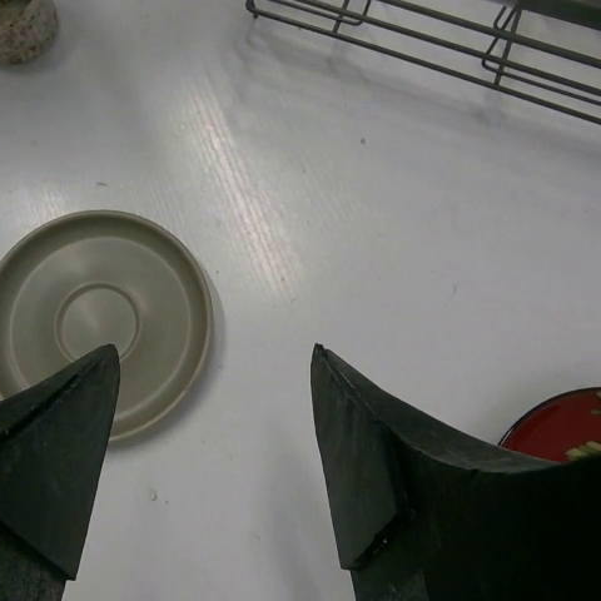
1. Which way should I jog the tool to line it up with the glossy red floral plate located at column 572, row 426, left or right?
Right.
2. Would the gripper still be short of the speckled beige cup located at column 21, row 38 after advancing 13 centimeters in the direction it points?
Yep.
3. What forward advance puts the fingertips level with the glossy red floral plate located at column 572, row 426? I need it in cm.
4.4 centimeters.
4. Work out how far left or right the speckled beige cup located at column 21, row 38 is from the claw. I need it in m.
0.140 meters to the left.
